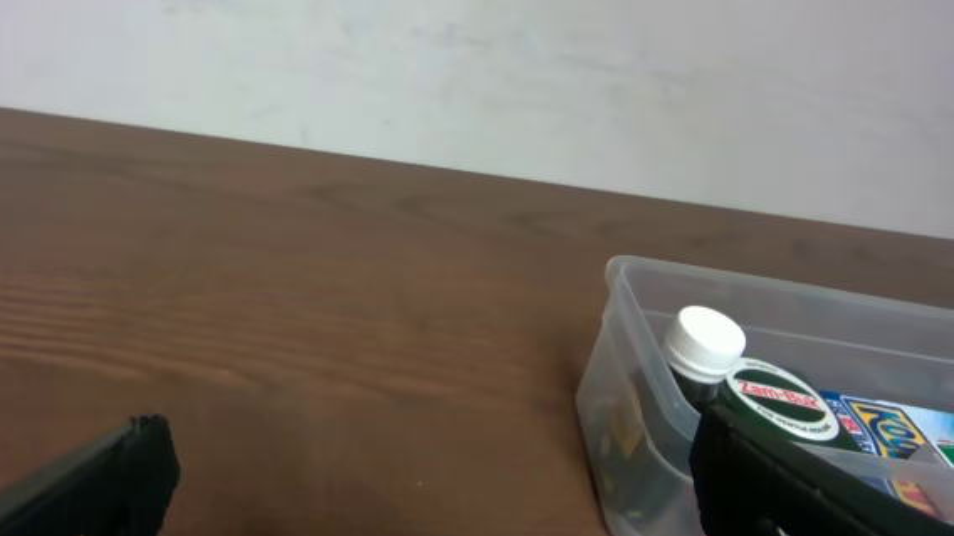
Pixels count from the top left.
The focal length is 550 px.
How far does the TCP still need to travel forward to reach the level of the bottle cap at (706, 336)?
120 mm forward.
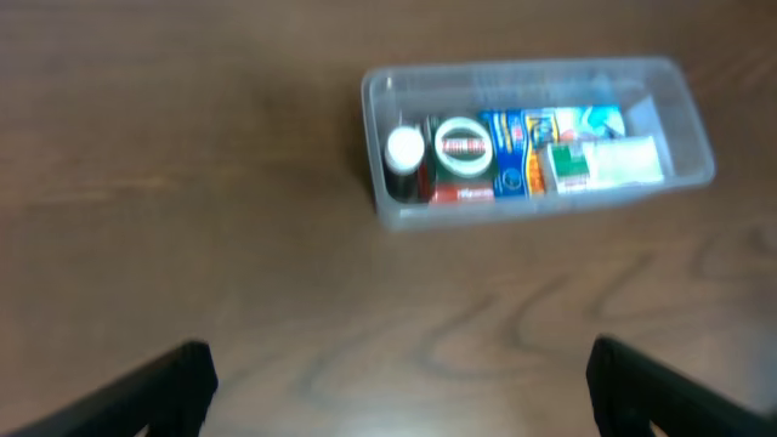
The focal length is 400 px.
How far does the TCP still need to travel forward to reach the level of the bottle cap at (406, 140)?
228 mm forward.
